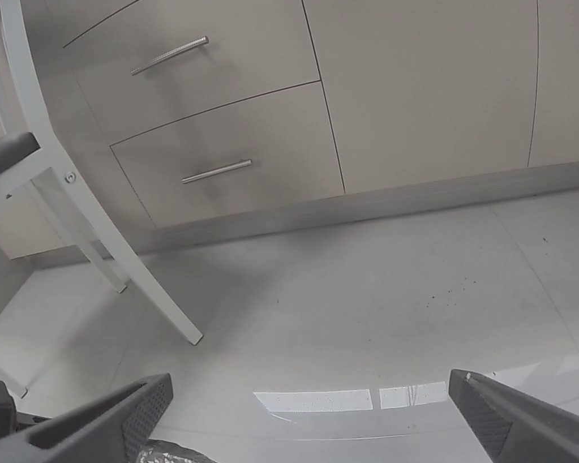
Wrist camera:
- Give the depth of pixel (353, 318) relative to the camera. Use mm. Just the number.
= 474
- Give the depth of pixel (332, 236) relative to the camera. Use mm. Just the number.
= 657
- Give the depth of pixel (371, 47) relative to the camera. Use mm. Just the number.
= 393
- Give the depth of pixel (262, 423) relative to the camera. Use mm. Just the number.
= 373
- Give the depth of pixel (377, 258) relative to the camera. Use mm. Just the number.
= 567
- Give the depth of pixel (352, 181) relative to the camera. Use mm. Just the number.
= 546
